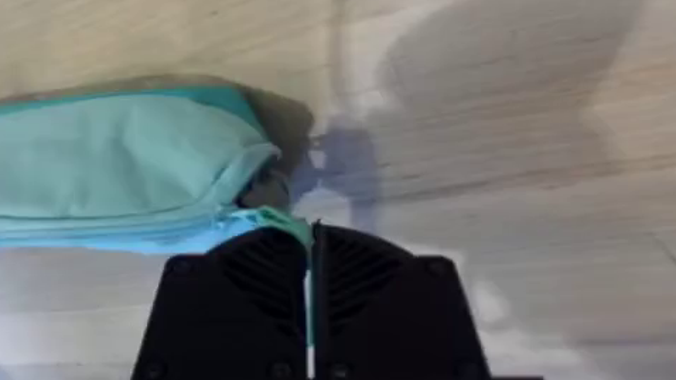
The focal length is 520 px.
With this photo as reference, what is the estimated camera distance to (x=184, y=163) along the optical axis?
21.3cm

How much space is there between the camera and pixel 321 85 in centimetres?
25.4

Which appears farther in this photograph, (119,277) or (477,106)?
(119,277)

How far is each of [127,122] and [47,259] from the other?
182mm

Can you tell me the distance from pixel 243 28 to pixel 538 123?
14.5cm

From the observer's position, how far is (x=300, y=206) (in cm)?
28.2

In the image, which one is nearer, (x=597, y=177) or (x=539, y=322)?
(x=597, y=177)

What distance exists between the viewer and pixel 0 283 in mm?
367

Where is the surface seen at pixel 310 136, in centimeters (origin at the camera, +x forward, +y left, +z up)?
(26.5, 1.4, 2.8)

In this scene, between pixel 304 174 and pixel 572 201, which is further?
pixel 304 174

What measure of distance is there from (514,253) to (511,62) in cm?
9.4

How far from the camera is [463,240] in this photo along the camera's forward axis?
266 mm

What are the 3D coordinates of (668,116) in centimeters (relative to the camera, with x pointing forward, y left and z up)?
(22.4, -13.7, 3.1)

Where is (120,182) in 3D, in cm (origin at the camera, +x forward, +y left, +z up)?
(21.2, 9.1, 0.3)

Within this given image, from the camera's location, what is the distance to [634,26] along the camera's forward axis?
21.5cm

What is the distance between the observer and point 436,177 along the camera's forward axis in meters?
0.258

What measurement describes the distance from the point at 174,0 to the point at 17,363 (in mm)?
324

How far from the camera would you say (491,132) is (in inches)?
9.58

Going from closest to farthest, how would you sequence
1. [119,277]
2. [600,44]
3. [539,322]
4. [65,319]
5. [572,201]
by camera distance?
1. [600,44]
2. [572,201]
3. [539,322]
4. [119,277]
5. [65,319]

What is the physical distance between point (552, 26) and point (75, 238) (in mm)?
218

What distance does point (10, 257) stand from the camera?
355mm

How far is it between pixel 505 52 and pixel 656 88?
0.202ft

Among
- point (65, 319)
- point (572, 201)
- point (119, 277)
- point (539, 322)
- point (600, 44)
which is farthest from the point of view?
point (65, 319)
